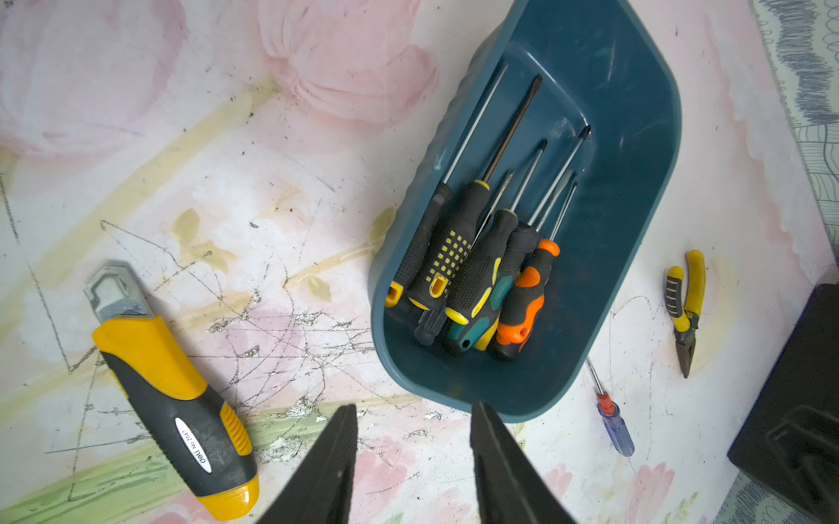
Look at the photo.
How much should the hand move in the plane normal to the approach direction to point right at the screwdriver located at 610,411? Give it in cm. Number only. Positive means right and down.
[+21.4, +20.0]

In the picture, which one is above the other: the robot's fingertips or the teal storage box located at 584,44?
the teal storage box located at 584,44

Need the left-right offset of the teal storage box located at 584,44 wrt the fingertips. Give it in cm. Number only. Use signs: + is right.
+11.6

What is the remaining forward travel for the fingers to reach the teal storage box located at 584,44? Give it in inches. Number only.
6.9

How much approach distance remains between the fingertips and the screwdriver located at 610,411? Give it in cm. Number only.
15.2

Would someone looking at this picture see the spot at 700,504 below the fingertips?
yes

